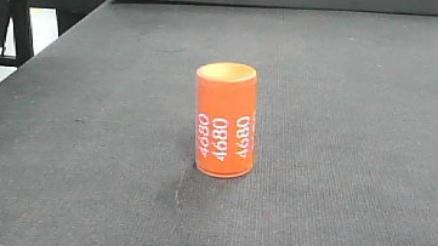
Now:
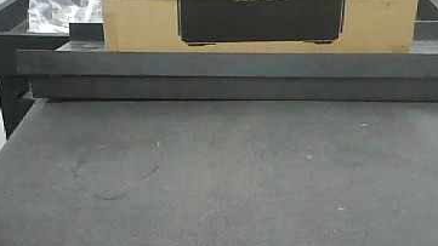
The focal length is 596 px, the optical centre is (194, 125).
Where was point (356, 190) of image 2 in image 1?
[394, 57]
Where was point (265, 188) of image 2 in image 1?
[309, 52]
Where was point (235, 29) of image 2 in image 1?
out of view
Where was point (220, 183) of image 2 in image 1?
[268, 47]
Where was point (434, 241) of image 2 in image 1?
out of view
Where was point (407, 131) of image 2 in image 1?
out of view
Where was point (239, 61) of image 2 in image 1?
out of view
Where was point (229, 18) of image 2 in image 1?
out of view
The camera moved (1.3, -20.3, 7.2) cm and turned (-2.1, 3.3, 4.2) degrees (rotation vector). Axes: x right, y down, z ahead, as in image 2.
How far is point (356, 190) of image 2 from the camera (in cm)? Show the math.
Match in image 1: (394, 57)
Lens distortion: small
With the camera's turn undone = (394, 57) rotated by (2.1, -3.3, -4.2) degrees = (351, 23)
Disparity in y = 23 - 190 = -167 px
Pixels from centre = 23 - 125 = -102 px
Depth = (focal length * move down - pixels from centre * move ahead) / disparity = (596 * (-20.3) - (-102) * 7.2) / (-167) = (-12098.8 - (-734.4)) / (-167) = -11364.4 / (-167) = 68.1 cm
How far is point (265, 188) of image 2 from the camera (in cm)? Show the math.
Match in image 1: (309, 52)
Lens distortion: small
With the camera's turn undone = (309, 52) rotated by (2.1, -3.3, -4.2) degrees = (268, 24)
Disparity in y = 24 - 188 = -164 px
Pixels from centre = 24 - 125 = -101 px
Depth = (focal length * move down - pixels from centre * move ahead) / disparity = (596 * (-20.3) - (-101) * 7.2) / (-164) = (-12098.8 - (-727.2)) / (-164) = -11371.6 / (-164) = 69.3 cm
